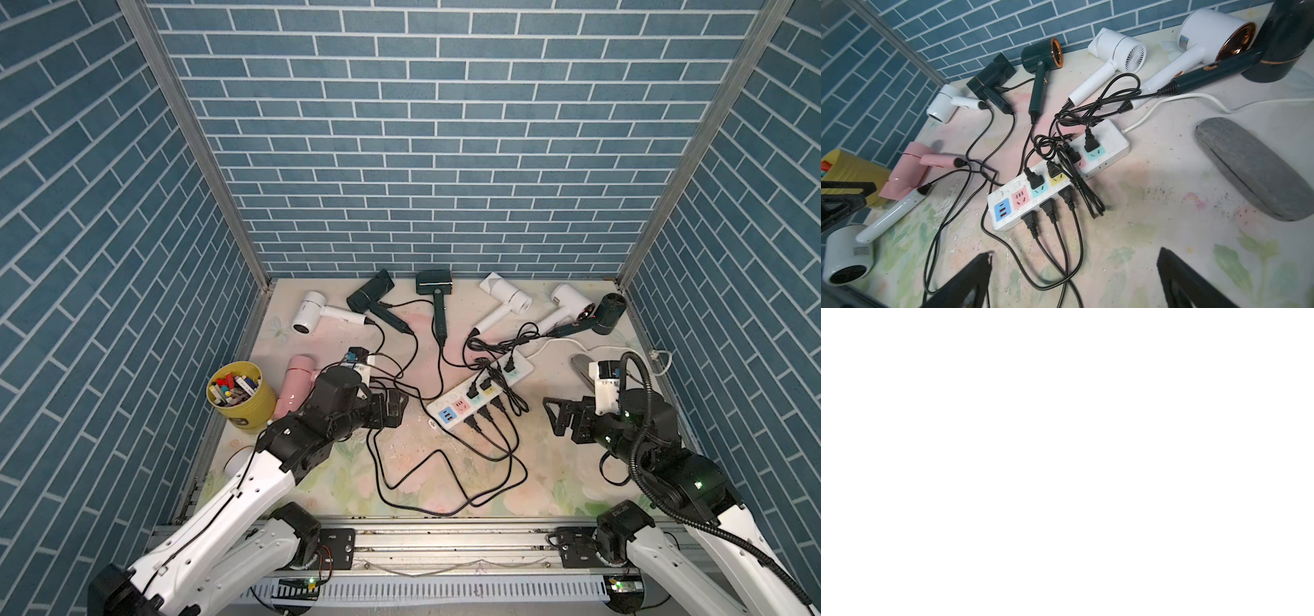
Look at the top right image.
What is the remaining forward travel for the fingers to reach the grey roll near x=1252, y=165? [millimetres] I'd say 143 mm.
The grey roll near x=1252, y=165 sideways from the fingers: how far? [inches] 9.6 in right, roughly.
